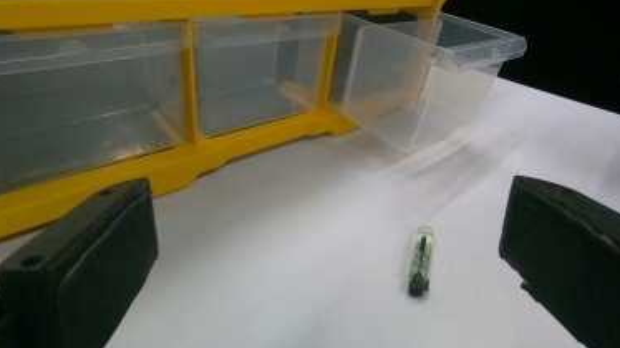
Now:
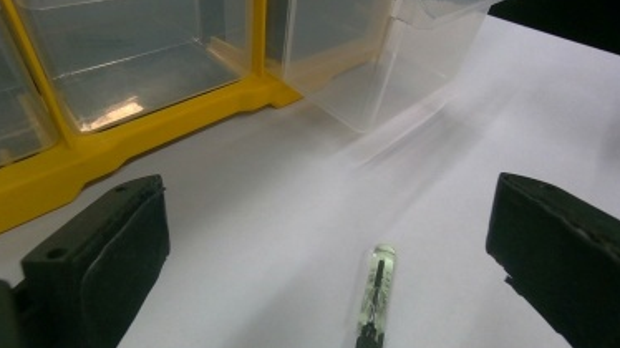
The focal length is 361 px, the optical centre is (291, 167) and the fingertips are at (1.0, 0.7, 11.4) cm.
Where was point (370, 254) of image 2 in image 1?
[414, 234]
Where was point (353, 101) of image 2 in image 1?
[399, 127]
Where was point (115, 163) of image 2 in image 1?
[220, 161]
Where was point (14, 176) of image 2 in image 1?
[154, 161]
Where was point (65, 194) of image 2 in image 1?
[184, 180]
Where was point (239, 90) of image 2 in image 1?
[308, 118]
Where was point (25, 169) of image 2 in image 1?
[163, 157]
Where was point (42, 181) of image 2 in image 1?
[174, 166]
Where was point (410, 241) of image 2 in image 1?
[444, 230]
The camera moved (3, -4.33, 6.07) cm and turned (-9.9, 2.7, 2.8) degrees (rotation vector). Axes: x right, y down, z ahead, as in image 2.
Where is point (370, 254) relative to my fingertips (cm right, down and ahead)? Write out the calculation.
In image 1: (414, 234)
Lens distortion: small
Without the rotation = (414, 234) rotated by (9.9, -2.7, -2.8) degrees = (395, 165)
Disparity in y = 165 - 254 = -89 px
Pixels from centre = 165 - 167 = -2 px
Depth = (focal length · move down - pixels from centre · move ahead) / disparity = (361 · (-4.33) - (-2) · 6.07) / (-89) = (-1563.13 - (-12.14)) / (-89) = -1550.99 / (-89) = 17.4 cm
Right of the camera = (x - centre x) · depth / focal length = (370 - 291) · 17.4 / 361 = 3.8 cm
Down from the camera = (y - centre y) · depth / focal length = (254 - 167) · 17.4 / 361 = 4.2 cm
From the fingertips = (right, down, depth) - fingertips = (3.8, 4.2, 17.4) - (1.0, 0.7, 11.4) = (2.8, 3.5, 6.0) cm
Would the fingertips close on that exact spot? no
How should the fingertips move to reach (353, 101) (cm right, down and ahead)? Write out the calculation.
In image 1: (399, 127)
Lens distortion: small
Without the rotation = (399, 127) rotated by (9.9, -2.7, -2.8) degrees = (381, 58)
Disparity in y = 58 - 101 = -43 px
Pixels from centre = 58 - 167 = -109 px
Depth = (focal length · move down - pixels from centre · move ahead) / disparity = (361 · (-4.33) - (-109) · 6.07) / (-43) = (-1563.13 - (-661.63)) / (-43) = -901.5 / (-43) = 21.0 cm
Right of the camera = (x - centre x) · depth / focal length = (353 - 291) · 21.0 / 361 = 3.6 cm
Down from the camera = (y - centre y) · depth / focal length = (101 - 167) · 21.0 / 361 = -3.8 cm
From the fingertips = (right, down, depth) - fingertips = (3.6, -3.8, 21.0) - (1.0, 0.7, 11.4) = (2.6, -4.5, 9.6) cm
Would the fingertips close on that exact spot? no
